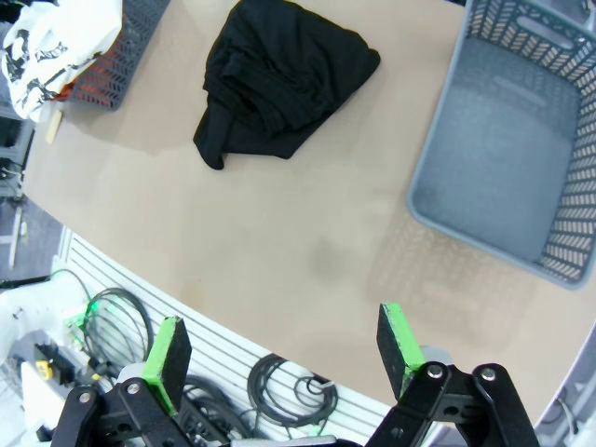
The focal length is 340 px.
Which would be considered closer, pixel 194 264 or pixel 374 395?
pixel 374 395

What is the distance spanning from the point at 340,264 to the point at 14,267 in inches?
106.65

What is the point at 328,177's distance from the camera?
456mm

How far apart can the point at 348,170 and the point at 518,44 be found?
311 mm

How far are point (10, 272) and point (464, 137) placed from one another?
298.1 centimetres

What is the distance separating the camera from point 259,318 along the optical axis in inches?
19.30

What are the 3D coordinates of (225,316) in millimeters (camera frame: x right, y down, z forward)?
(-113, 130, 505)

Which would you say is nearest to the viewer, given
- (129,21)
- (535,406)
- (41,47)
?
(41,47)

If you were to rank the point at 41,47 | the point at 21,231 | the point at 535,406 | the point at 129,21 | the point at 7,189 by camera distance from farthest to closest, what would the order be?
the point at 21,231
the point at 7,189
the point at 129,21
the point at 535,406
the point at 41,47

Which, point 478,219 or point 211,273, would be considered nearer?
point 478,219

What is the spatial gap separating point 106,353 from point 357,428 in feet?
2.14

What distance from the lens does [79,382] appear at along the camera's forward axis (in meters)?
0.77

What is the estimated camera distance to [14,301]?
0.57 metres

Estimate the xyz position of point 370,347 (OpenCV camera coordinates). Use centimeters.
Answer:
(9.9, 16.2, 45.0)

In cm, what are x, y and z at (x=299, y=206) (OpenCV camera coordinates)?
(0.0, -3.5, 46.8)

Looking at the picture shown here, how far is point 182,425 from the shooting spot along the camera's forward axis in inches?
26.12

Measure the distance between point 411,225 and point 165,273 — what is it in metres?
0.39

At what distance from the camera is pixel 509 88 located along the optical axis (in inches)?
14.97

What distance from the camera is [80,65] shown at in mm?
383

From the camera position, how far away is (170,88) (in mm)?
519

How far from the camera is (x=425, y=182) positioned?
0.42m

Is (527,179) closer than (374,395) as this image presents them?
Yes

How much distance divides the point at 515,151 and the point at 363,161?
0.699ft
